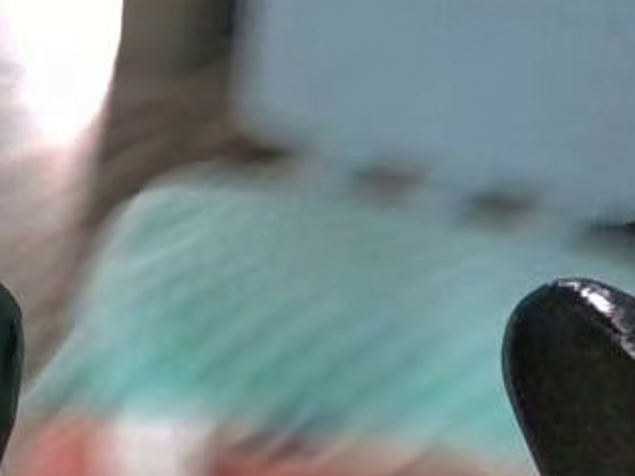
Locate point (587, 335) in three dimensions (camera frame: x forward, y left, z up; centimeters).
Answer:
(9.1, -2.8, -1.0)

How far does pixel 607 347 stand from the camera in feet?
0.285

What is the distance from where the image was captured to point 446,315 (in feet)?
1.690

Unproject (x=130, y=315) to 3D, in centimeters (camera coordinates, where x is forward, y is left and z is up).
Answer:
(48.0, 11.3, -4.6)

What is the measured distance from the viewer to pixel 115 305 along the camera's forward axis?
0.487m

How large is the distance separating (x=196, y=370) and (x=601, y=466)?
39.3cm

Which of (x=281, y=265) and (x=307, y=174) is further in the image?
(x=307, y=174)

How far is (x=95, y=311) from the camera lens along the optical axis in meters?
0.488

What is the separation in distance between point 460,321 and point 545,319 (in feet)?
1.376

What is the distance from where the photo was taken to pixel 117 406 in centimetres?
44.5

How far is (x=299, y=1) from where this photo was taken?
617 mm

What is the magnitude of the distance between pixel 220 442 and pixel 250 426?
2.0 cm

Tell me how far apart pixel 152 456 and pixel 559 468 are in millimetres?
381

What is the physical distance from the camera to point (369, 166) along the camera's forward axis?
66.9cm

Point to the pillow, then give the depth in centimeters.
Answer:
(365, 378), 48.0 centimeters

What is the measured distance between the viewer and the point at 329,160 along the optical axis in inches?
26.24
